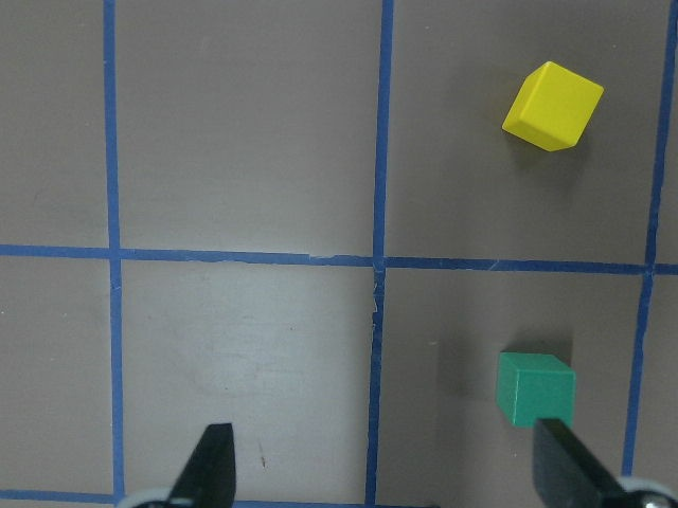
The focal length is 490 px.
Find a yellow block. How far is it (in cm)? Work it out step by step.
Position in the image: (552, 110)
Opposite edges: (519, 91), (585, 124)
Apparent span = √((585 - 519)² + (124 - 91)²) = 74 px
Physical span ≈ 6.1 cm
Depth = focal length · physical span / apparent span = 490 · 6.1 / 74 = 40.4 cm
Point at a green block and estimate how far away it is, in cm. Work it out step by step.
Position in the image: (535, 383)
Opposite edges: (497, 389), (574, 389)
Apparent span = 574 - 497 = 77 px
Physical span ≈ 6.4 cm
Depth = focal length · physical span / apparent span = 490 · 6.4 / 77 = 40.7 cm
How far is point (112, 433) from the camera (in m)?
0.465
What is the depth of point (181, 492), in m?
0.111
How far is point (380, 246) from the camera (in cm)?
44.1
